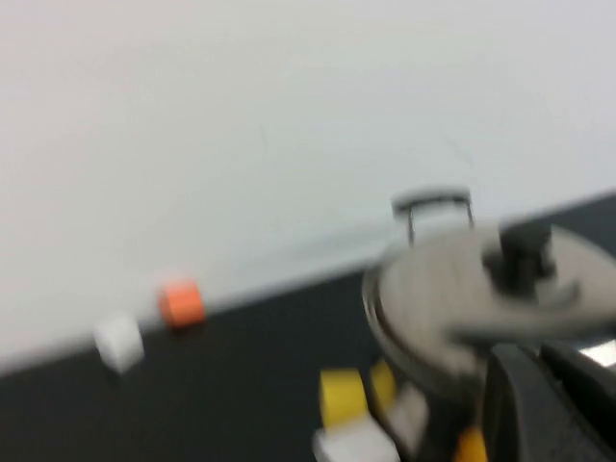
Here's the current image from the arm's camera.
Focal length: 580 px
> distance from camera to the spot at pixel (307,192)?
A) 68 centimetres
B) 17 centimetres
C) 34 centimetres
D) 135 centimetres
A
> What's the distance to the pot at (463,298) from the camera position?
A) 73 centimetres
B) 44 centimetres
B
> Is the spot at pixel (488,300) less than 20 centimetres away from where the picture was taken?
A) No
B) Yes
A
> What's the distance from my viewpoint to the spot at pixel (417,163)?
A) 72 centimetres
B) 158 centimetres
A
